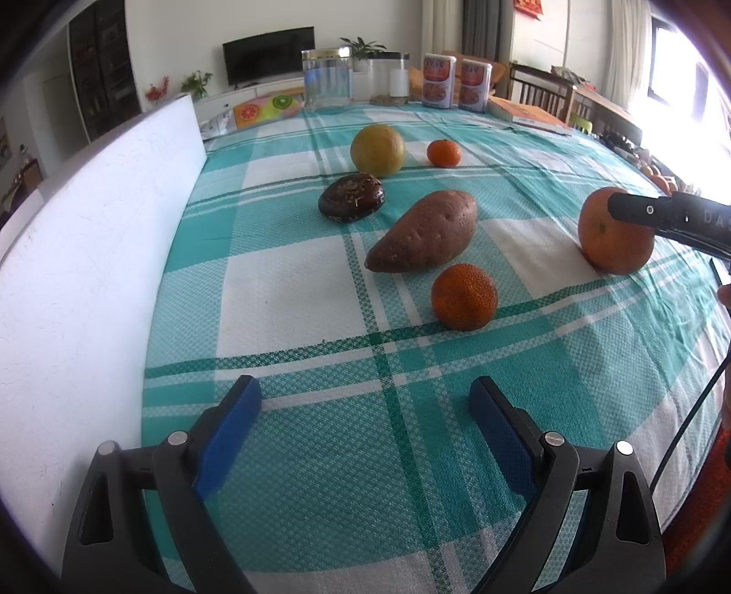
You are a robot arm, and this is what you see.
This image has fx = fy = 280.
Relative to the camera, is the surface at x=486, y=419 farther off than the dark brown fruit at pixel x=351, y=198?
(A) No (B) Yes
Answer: A
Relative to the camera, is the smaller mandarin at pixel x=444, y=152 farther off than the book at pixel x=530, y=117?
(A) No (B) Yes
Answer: A
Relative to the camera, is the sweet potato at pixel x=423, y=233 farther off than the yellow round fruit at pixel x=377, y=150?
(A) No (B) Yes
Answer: A
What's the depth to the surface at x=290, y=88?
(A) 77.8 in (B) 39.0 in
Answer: A
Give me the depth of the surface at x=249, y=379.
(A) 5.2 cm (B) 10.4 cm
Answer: B
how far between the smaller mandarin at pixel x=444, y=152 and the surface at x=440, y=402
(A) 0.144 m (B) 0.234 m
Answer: B
